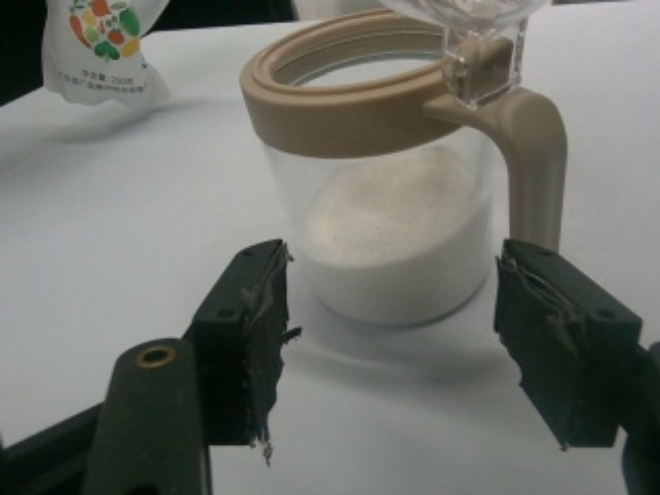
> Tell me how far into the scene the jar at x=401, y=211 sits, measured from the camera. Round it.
13 centimeters
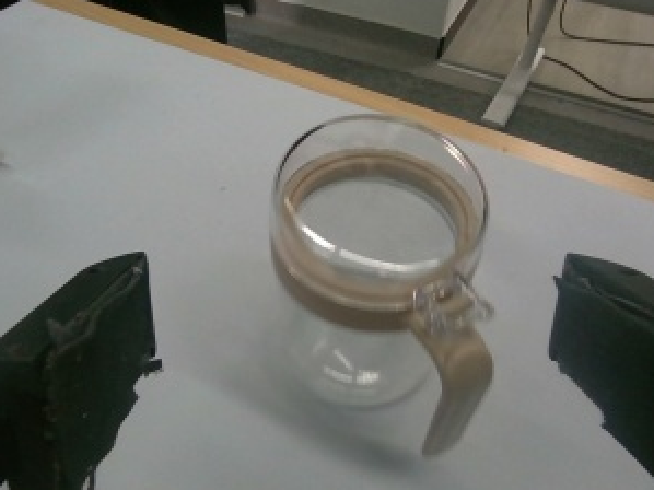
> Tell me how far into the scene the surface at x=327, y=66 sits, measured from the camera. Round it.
158 centimeters
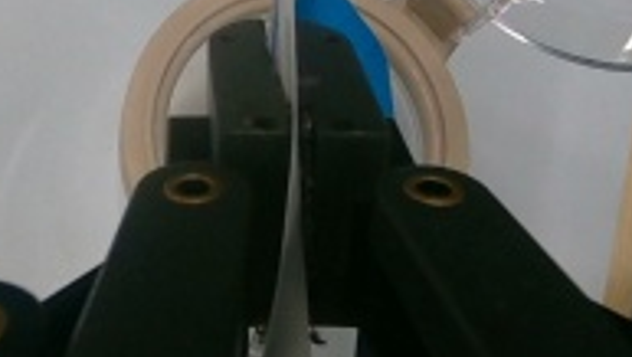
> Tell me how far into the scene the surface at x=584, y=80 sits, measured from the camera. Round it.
30 centimeters
